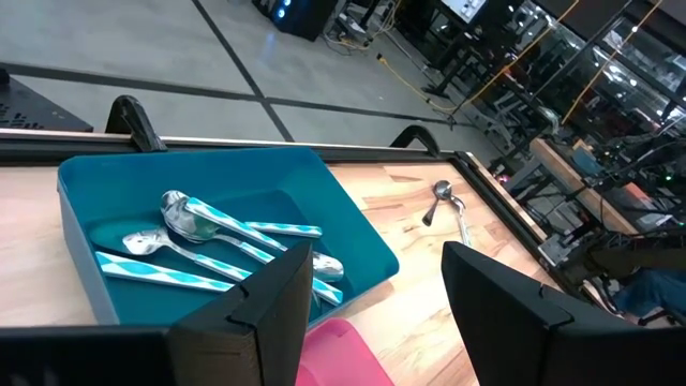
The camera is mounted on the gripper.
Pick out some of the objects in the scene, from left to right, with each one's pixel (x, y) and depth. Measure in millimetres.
- blue checkered handle utensil: [115, 266]; 263 mm
- metal spoon: [147, 242]; 291 mm
- blue checkered handle utensil: [193, 205]; 320 mm
- metal spoon: [196, 228]; 321 mm
- teal plastic bin: [282, 184]; 431 mm
- blue checkered handle utensil: [308, 231]; 405 mm
- blue checkered handle utensil: [327, 292]; 363 mm
- pink plastic container: [333, 354]; 330 mm
- metal spoon: [442, 191]; 699 mm

